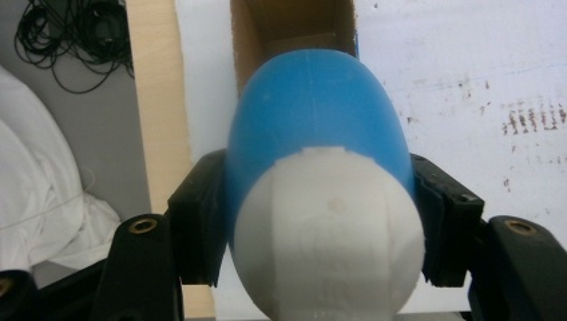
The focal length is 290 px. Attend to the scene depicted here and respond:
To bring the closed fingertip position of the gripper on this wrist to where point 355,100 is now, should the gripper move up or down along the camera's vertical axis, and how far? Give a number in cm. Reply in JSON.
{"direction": "up", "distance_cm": 2.5}

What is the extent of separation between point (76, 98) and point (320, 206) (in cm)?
143.5

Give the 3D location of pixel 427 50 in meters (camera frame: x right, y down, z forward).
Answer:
(0.185, -0.144, 0.374)

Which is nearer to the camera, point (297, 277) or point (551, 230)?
point (297, 277)

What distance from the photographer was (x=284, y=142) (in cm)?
7.6

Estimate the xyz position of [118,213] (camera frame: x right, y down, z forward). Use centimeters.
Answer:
(-67.4, 21.2, 117.3)

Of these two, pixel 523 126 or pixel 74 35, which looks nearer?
pixel 523 126

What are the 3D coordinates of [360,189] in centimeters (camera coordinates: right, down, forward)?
(1.6, 0.6, 6.3)

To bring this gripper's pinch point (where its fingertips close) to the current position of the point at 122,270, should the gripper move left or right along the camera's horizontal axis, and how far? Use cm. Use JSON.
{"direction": "left", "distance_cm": 4.2}

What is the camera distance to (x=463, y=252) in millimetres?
76

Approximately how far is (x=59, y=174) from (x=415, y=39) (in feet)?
4.426

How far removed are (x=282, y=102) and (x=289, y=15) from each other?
29.5 cm

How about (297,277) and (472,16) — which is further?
(472,16)

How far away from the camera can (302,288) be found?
5.8 centimetres

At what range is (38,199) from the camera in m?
1.144

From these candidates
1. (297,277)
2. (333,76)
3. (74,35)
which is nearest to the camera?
(297,277)

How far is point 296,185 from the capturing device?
64mm

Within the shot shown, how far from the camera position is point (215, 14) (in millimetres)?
415

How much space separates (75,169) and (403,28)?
4.298 feet

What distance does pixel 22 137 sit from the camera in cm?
114.9

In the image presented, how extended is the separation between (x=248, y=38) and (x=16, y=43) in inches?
58.01

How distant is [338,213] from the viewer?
2.32 inches

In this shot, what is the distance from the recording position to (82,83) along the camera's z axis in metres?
1.172

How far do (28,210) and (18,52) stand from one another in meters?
0.663

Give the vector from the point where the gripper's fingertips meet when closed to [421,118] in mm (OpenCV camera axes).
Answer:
(170, -63, 263)

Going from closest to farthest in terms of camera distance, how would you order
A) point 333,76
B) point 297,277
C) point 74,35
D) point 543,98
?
point 297,277
point 333,76
point 543,98
point 74,35

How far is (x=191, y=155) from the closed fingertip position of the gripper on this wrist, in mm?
348
